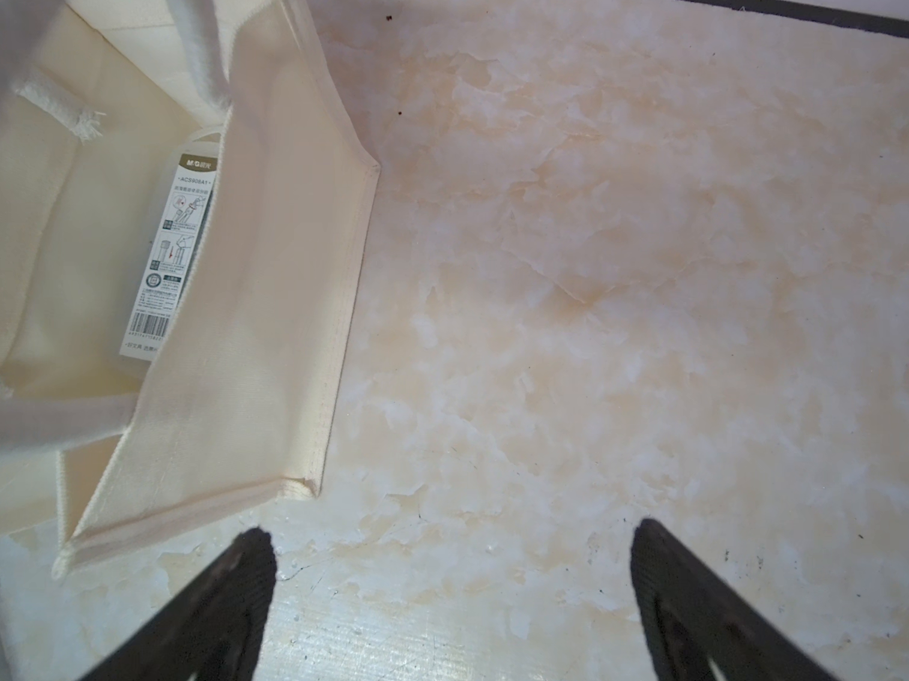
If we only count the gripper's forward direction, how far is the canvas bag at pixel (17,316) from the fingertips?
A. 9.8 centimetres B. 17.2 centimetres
A
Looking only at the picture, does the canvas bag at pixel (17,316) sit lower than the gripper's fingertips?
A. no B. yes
A
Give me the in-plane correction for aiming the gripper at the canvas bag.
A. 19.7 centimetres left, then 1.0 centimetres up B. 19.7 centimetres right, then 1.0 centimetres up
A
